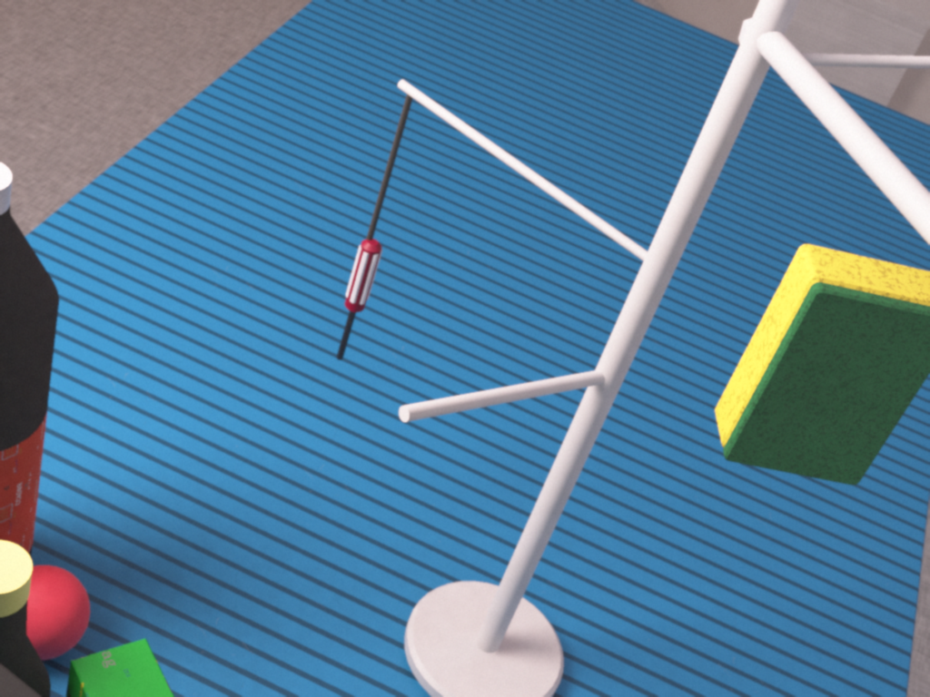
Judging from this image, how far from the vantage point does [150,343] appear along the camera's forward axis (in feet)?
3.562

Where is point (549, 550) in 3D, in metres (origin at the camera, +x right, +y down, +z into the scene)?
(0.063, 0.151, 1.034)

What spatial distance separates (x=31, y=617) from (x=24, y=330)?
7.65 inches

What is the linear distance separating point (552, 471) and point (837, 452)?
28.6 centimetres

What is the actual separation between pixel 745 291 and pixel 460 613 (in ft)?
1.836

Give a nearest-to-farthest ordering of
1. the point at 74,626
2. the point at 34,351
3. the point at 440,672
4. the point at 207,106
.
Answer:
the point at 34,351 → the point at 74,626 → the point at 440,672 → the point at 207,106

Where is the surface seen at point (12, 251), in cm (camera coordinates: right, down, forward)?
(-23.0, -4.9, 70.5)

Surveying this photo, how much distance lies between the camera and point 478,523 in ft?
3.398

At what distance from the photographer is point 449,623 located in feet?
3.078

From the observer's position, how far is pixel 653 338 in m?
1.270

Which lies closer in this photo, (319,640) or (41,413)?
(41,413)

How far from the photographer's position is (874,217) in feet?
5.104

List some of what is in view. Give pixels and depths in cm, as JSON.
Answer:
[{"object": "ball", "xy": [55, 611], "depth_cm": 81.8}]

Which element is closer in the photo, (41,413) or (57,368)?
(41,413)

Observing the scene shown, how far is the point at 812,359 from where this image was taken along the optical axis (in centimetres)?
52.8

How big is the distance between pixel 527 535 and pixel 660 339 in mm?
453

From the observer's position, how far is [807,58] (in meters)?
0.649

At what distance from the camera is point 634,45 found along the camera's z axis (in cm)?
172.0
